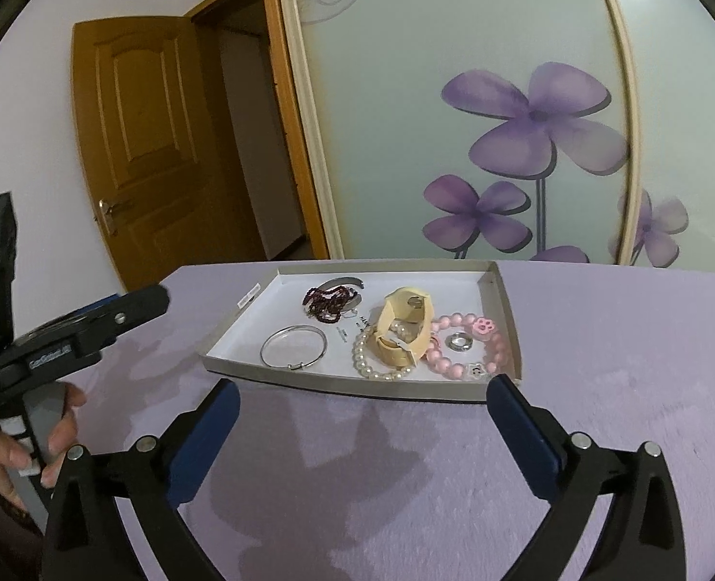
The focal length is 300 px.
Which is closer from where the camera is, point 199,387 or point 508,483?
point 508,483

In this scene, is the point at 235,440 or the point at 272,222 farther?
the point at 272,222

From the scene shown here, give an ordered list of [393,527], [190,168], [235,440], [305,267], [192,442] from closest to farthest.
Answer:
[192,442] → [393,527] → [235,440] → [305,267] → [190,168]

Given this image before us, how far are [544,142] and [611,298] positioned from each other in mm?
452

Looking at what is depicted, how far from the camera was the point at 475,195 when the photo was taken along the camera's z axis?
2.131ft

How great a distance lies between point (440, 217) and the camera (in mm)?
709

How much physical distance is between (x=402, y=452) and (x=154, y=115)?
1691mm

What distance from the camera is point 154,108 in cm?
102.7

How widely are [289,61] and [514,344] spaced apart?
2.556 ft

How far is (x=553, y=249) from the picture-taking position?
2.114 feet

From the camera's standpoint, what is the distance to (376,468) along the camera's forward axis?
6.76 inches

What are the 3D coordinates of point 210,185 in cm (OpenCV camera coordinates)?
(-85.4, -60.7, 149.8)

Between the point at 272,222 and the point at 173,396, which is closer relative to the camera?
the point at 173,396

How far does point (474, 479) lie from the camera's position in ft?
0.49

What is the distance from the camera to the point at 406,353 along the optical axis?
0.23 metres

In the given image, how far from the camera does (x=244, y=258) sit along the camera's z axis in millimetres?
1845

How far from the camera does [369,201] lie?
74.7cm

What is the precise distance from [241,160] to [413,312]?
2.01 meters

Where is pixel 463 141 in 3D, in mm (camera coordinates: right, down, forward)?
(241, -343, 591)

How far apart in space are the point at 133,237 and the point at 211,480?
1.35 m

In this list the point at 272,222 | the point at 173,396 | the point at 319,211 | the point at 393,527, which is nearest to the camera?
the point at 393,527

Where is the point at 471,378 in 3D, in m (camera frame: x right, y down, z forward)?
(0.088, 0.068, 0.212)

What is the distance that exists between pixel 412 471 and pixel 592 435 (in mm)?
136
